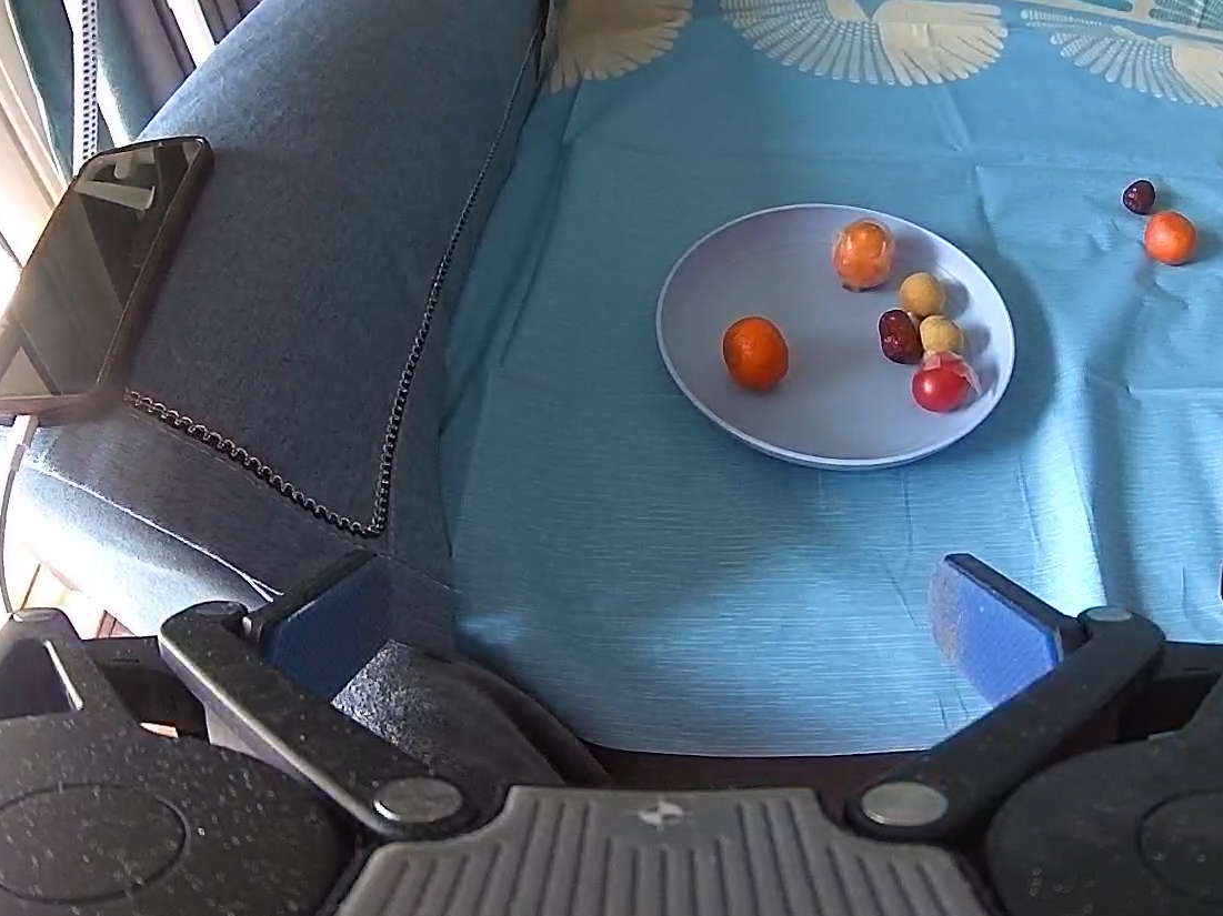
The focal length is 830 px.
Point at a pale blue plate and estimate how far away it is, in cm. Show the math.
Pixel: (758, 284)
Edge pixels: (656, 315), (1014, 358)
Size in the image = sqrt((1014 - 656)^2 + (358 - 315)^2) = 361 px
Real size ≈ 19.0 cm
Depth = focal length * real size / size in the image = 830 * 19.0 / 361 = 43.7 cm
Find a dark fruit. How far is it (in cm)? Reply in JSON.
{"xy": [1140, 197], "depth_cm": 49.8}
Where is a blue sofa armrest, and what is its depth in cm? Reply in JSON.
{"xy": [336, 240], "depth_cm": 35.5}
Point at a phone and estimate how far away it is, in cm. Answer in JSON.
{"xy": [93, 275], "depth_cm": 27.4}
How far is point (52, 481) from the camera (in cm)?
23.2
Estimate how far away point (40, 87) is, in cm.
69.6
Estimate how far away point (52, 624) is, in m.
0.081
